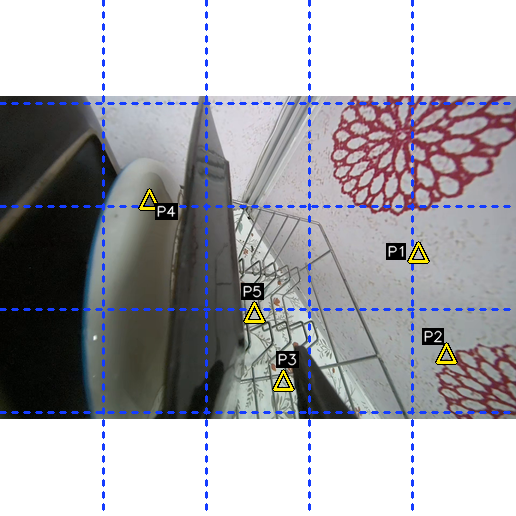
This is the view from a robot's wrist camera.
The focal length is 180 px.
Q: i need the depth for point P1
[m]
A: 0.276
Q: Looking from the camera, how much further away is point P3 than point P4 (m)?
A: 0.166
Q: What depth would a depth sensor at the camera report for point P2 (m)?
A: 0.276
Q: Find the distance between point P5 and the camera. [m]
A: 0.311
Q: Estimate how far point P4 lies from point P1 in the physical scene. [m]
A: 0.356
